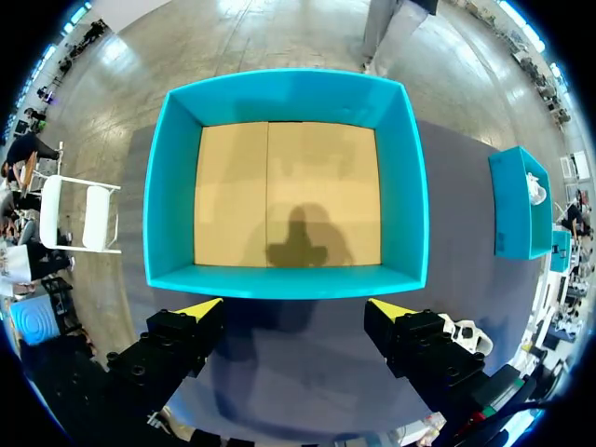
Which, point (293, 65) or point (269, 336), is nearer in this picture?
point (269, 336)

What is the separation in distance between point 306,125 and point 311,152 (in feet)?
0.193

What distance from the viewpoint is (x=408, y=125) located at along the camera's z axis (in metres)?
0.217

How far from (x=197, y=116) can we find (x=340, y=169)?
0.293 metres

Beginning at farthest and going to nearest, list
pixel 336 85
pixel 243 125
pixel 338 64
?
pixel 338 64 > pixel 243 125 > pixel 336 85

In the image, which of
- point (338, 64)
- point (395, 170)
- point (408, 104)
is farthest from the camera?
point (338, 64)

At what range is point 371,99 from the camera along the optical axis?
10.01 inches

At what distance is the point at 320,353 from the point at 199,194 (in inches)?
15.75

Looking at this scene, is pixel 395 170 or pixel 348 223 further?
pixel 348 223

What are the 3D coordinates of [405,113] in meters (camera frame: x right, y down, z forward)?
(0.157, -0.165, 0.216)

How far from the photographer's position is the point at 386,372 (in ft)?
1.137

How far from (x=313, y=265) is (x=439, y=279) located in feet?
0.970

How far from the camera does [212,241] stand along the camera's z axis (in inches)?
13.43

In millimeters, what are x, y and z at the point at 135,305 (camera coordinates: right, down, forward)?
(-412, 200, 349)

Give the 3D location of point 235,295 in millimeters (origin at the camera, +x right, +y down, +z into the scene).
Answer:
(-70, 77, 208)

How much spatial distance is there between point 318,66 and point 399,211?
133.8 centimetres

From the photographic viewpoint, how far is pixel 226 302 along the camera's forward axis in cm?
34.5

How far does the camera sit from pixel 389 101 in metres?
0.248

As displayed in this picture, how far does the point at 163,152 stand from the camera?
23.0 centimetres

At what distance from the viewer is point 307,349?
0.346 m

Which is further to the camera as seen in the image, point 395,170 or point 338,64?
point 338,64

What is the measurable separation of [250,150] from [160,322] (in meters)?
0.338

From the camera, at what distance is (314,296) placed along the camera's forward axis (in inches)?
8.21
